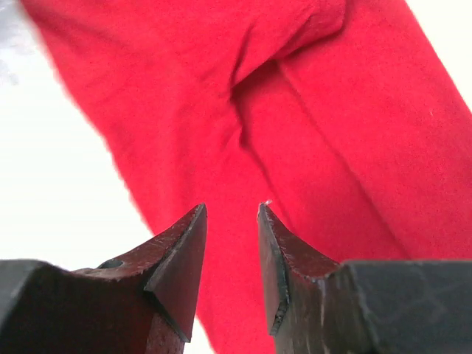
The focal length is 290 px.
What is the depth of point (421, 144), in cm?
20.3
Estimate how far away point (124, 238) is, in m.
0.274
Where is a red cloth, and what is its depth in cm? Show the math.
Position in the image: (346, 128)
Edges: (131, 193), (420, 30)
Size in the image = √((420 - 131)² + (193 - 30)²) = 332 px
Real size ≈ 25.4 cm
Distance from the camera = focal length × real size / size in the image = 290 × 25.4 / 332 = 22.2 cm
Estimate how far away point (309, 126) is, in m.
0.218
